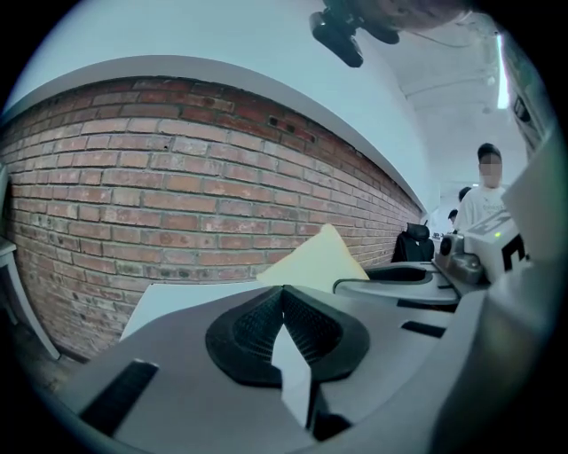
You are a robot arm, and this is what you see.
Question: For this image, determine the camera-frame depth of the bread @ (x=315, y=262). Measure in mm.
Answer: 132 mm or so.

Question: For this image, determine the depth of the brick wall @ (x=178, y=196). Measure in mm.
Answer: 330 mm or so.

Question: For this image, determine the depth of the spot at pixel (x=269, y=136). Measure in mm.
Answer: 431 mm or so.

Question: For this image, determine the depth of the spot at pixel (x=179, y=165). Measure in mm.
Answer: 317 mm or so.

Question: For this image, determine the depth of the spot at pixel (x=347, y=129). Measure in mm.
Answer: 464 mm or so.

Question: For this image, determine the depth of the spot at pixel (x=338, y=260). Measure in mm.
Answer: 126 mm or so.

